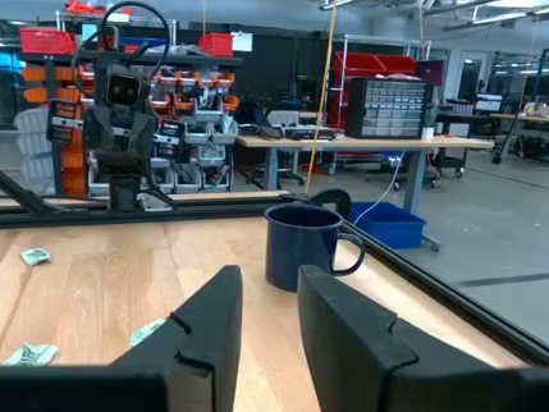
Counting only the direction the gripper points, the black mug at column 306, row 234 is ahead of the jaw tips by 14 inches.
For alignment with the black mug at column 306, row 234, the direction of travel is right.
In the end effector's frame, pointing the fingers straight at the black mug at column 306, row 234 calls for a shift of 3 inches right and 6 inches down.
